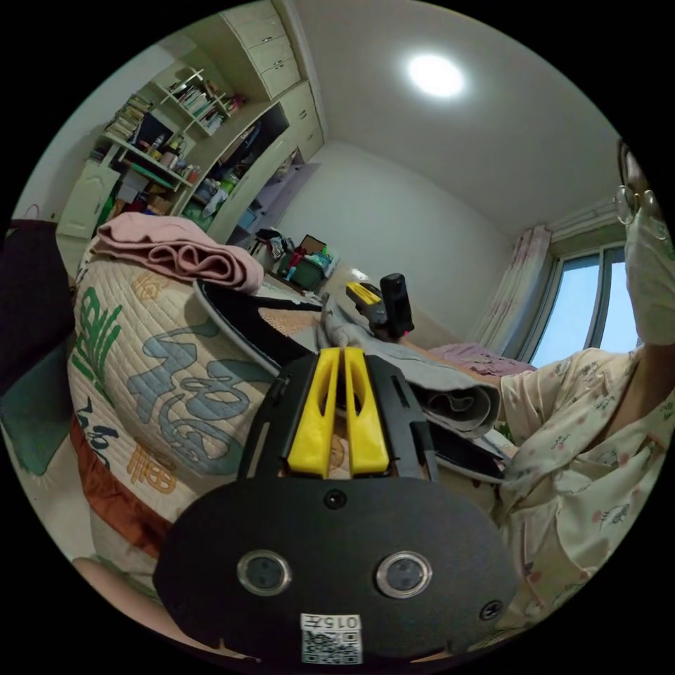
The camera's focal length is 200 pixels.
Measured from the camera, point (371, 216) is 3.09 meters away.
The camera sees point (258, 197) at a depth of 2.86 meters.
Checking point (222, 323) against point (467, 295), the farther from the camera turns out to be point (467, 295).
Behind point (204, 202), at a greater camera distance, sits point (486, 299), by 1.02 meters.
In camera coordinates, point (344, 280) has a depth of 3.17 meters.
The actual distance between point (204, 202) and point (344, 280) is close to 2.48 meters.
